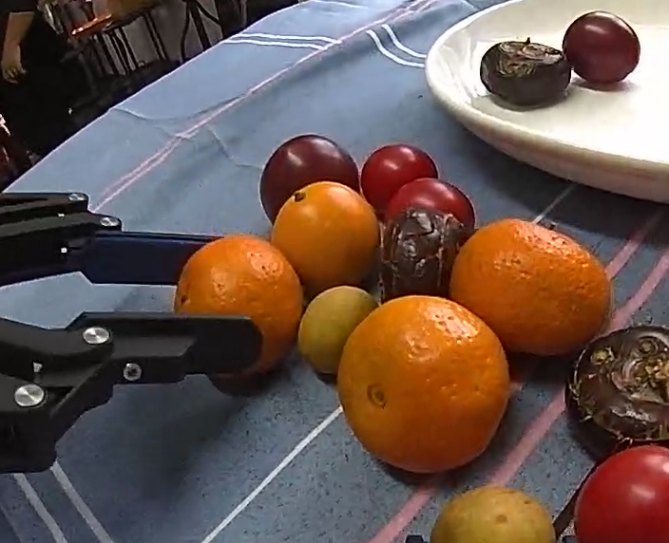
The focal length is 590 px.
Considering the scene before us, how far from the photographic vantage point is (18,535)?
0.554 ft

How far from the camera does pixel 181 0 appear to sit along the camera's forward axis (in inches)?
82.80

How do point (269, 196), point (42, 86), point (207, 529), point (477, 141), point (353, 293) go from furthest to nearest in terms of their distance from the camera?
point (42, 86), point (477, 141), point (269, 196), point (353, 293), point (207, 529)

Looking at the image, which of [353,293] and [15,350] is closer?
[15,350]

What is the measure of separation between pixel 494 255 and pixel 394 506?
70 millimetres

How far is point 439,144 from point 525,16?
128 millimetres

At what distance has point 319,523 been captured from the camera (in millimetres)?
141

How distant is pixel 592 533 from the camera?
3.99 inches

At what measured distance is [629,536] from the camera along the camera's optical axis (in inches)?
3.72

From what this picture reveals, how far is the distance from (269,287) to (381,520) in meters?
0.07

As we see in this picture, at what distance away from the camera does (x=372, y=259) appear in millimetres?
200

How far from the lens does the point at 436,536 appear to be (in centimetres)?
11.1

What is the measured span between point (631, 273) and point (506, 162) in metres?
0.09

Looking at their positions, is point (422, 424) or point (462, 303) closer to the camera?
point (422, 424)

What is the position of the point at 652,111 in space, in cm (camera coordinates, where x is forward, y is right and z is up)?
(24.1, 14.2, 8.3)

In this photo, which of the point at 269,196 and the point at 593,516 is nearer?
the point at 593,516

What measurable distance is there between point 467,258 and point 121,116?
42.3cm

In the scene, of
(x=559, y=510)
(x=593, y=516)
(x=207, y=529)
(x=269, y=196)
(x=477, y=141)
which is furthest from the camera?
(x=477, y=141)

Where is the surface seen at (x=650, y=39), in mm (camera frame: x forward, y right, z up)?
(307, 180, 155)

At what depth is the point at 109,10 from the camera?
2.79m

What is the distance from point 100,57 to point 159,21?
38.32 inches

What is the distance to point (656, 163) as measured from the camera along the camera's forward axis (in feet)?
0.52

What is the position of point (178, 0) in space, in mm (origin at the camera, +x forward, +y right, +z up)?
(2336, -746, 1206)
